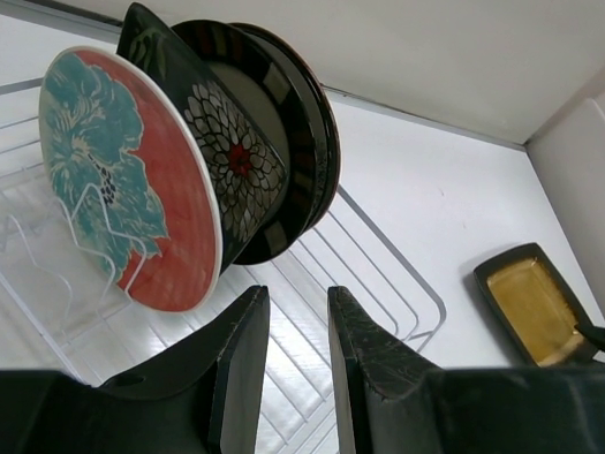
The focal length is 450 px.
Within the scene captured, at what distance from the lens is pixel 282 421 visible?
1.429 ft

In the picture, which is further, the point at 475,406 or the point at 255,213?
the point at 255,213

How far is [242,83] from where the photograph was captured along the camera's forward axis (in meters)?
0.380

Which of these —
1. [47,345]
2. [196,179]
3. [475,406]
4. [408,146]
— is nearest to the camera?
[475,406]

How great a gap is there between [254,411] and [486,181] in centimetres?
80.1

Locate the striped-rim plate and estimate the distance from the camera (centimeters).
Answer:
(302, 134), 36.5 centimeters

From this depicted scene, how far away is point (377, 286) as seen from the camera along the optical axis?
1.891ft

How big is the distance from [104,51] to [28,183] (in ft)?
0.708

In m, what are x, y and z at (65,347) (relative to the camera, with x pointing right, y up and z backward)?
(-0.205, -0.104, -0.388)

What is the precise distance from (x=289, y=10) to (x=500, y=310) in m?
0.520

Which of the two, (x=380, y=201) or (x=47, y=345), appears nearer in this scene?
(x=47, y=345)

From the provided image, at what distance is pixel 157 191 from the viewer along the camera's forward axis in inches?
13.75

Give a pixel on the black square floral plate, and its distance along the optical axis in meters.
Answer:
(236, 157), 0.365 meters

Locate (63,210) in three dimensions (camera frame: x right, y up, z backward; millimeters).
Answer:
(-220, 15, -420)

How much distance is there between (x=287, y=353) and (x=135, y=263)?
182 mm

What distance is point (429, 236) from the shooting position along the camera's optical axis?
67.2 cm

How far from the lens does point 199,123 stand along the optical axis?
0.380 m

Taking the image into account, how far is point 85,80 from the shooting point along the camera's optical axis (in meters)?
0.334

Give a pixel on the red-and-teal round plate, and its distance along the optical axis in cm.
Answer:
(127,180), 36.5 cm

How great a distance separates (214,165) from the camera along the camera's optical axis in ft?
1.270
